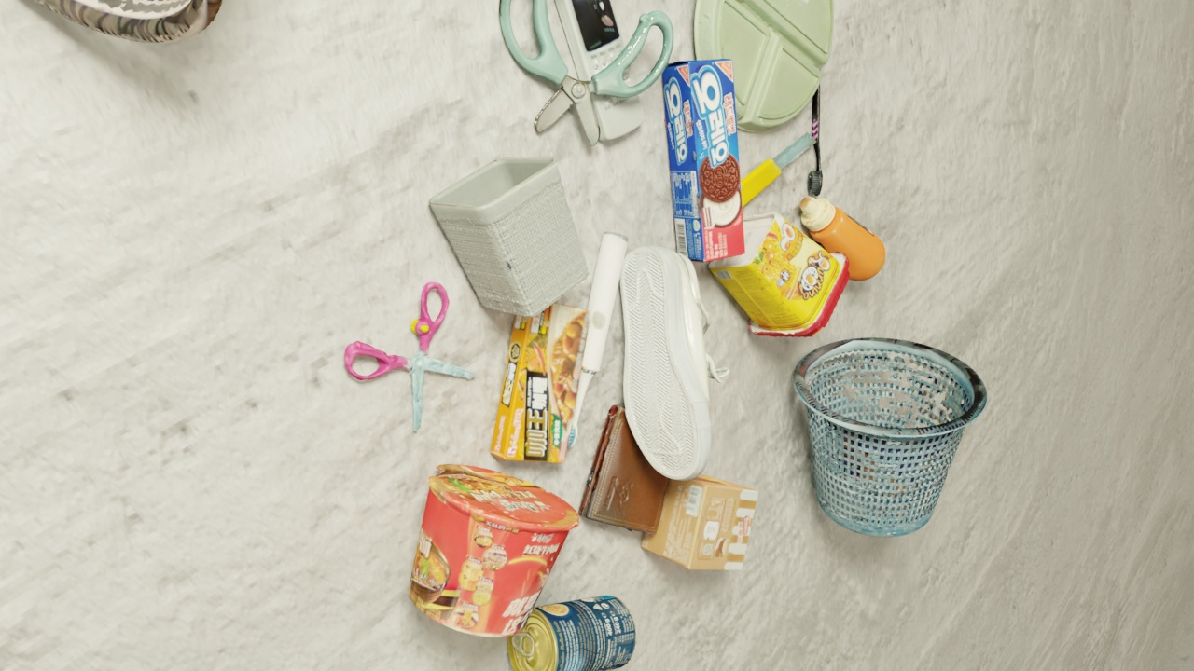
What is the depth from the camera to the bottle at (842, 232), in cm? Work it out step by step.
Edge pixels: (805, 196), (877, 273)
True span parallel to the image plane ≈ 13.5 cm
Span in pixels = sqrt((877 - 805)^2 + (273 - 196)^2) = 105 px
Focal length ≈ 860 px
Distance from the camera = focal length * true span / span in pixels = 860 * 13.5 / 105 = 110.6 cm
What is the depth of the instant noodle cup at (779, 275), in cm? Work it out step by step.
Edge pixels: (711, 262), (818, 331)
True span parallel to the image plane ≈ 14.6 cm
Span in pixels = sqrt((818 - 711)^2 + (331 - 262)^2) = 127 px
Distance from the camera = focal length * true span / span in pixels = 860 * 14.6 / 127 = 98.9 cm
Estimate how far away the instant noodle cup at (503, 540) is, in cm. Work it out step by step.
Edge pixels: (511, 476), (459, 631)
True span parallel to the image plane ≈ 14.3 cm
Span in pixels = sqrt((511 - 459)^2 + (631 - 476)^2) = 163 px
Distance from the camera = focal length * true span / span in pixels = 860 * 14.3 / 163 = 75.4 cm
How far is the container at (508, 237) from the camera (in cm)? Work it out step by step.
Edge pixels: (481, 167), (553, 303)
True span parallel to the image plane ≈ 13.5 cm
Span in pixels = sqrt((553 - 481)^2 + (303 - 167)^2) = 154 px
Distance from the camera = focal length * true span / span in pixels = 860 * 13.5 / 154 = 75.4 cm
